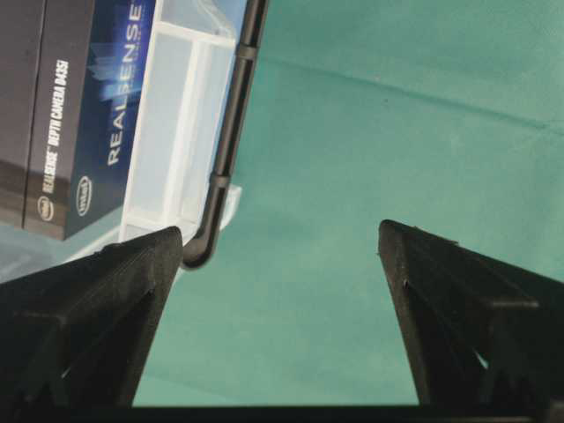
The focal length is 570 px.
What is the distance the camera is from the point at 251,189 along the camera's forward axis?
37.6cm

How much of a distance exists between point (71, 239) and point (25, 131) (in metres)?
0.058

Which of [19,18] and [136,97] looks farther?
[136,97]

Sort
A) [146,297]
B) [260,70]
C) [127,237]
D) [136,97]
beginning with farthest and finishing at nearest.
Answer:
[260,70] → [136,97] → [127,237] → [146,297]

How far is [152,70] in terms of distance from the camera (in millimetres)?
193

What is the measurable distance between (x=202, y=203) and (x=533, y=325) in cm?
15.4

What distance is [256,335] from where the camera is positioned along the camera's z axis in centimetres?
40.5

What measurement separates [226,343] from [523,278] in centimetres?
32.7

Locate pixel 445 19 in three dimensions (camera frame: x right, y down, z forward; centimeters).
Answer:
(9.4, -11.3, 32.6)

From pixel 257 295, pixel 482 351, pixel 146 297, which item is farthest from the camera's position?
pixel 257 295

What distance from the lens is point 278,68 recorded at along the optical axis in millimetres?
351

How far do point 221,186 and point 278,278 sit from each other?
149 mm

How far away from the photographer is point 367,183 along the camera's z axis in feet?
1.183

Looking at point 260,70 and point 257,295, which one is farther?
point 257,295

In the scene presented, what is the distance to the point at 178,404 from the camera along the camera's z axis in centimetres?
43.4

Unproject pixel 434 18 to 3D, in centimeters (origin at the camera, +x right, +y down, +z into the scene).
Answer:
(8.8, -11.4, 32.7)

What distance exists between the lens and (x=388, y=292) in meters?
0.378

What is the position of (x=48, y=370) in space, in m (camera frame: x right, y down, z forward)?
(-0.036, 0.024, 0.090)

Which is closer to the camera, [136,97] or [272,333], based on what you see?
[136,97]

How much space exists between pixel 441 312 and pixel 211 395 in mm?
341

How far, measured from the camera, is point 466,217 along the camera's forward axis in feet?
1.162

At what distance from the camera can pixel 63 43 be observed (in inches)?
9.56

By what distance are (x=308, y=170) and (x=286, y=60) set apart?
0.069 meters
